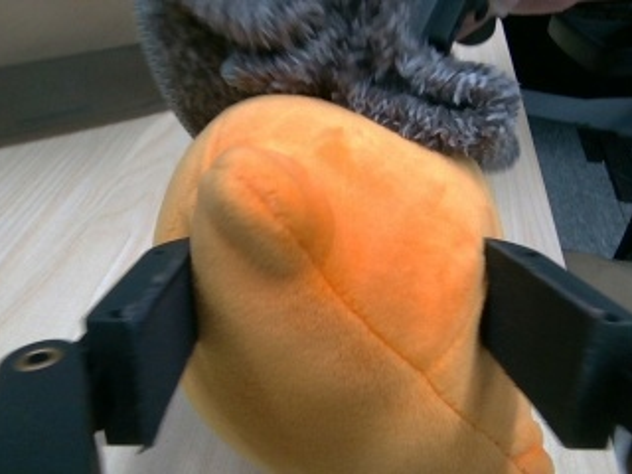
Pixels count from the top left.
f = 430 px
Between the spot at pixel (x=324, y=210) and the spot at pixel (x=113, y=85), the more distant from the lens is the spot at pixel (x=113, y=85).
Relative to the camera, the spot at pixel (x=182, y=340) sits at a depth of 80mm.
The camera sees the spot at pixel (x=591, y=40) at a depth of 285mm.
